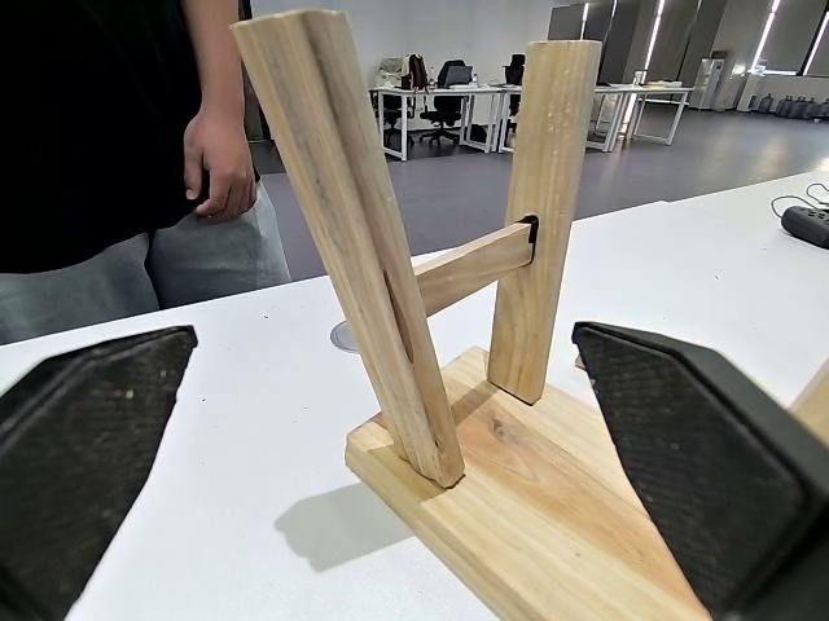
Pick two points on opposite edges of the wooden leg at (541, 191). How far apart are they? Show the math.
Real size ≈ 20.5 cm
Opposite edges: (511, 392), (565, 42)
Size in pixels = sqrt((565 - 511)^2 + (392 - 42)^2) = 354 px
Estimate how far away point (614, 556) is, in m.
0.192
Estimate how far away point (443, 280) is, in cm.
19.1
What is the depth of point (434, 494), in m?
0.215
